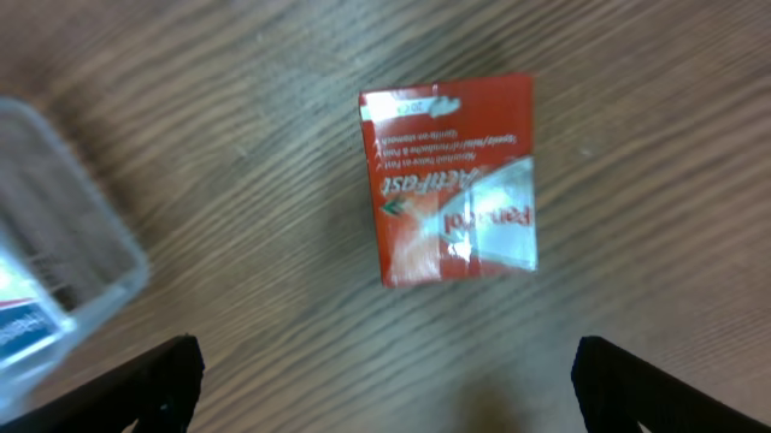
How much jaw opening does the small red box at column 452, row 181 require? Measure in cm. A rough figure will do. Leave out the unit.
7
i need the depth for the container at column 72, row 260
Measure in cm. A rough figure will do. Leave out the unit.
17
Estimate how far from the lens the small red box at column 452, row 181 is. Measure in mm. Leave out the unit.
163
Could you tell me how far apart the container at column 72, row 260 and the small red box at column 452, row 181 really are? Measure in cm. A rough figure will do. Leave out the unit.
17
